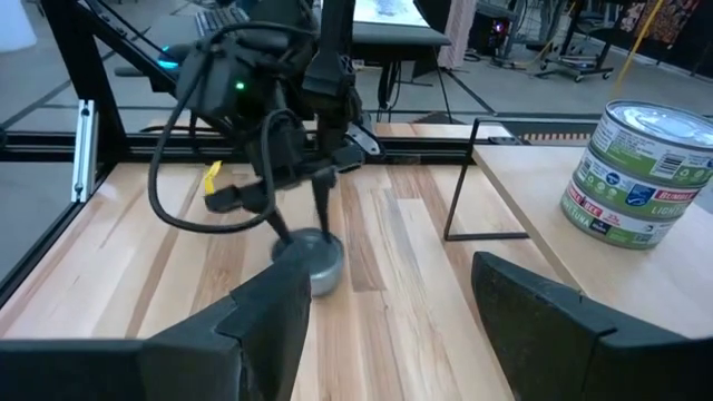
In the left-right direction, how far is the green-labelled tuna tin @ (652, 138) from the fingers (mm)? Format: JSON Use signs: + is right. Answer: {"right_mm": 192}
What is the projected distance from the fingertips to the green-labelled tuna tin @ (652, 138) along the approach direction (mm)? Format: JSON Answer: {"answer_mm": 154}
